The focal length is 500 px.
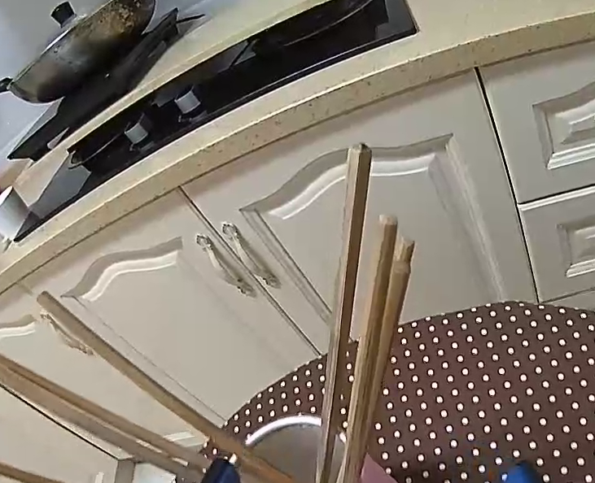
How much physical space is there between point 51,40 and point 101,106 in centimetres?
20.1

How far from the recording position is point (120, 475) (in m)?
1.28

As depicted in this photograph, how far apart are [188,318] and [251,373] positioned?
0.636ft

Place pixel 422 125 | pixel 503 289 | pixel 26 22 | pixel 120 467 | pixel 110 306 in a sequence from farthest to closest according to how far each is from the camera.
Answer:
pixel 120 467
pixel 26 22
pixel 110 306
pixel 503 289
pixel 422 125

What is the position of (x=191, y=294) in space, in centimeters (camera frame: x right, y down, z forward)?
(-17.2, 8.2, 79.9)

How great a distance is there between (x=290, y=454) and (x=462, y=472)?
0.370ft

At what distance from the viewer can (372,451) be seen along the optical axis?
1.013 ft

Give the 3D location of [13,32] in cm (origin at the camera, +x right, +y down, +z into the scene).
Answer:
(-71.5, -55.3, 103.2)

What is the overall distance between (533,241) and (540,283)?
0.10 metres

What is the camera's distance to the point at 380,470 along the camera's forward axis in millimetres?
214

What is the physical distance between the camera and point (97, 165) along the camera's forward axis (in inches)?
31.58

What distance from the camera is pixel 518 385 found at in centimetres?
28.8

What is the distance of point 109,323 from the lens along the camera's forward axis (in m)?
0.87

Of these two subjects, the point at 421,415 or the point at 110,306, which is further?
the point at 110,306

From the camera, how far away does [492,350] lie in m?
0.32

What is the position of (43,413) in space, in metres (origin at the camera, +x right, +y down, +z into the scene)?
(-0.669, 0.401, 1.119)

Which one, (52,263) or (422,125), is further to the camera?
(52,263)

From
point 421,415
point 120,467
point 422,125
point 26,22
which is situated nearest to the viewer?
point 421,415

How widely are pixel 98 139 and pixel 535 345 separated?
0.78 meters

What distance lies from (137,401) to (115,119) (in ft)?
2.09

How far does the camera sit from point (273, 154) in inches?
24.14

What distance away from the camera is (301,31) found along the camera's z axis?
28.07 inches

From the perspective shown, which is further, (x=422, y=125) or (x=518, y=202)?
(x=518, y=202)
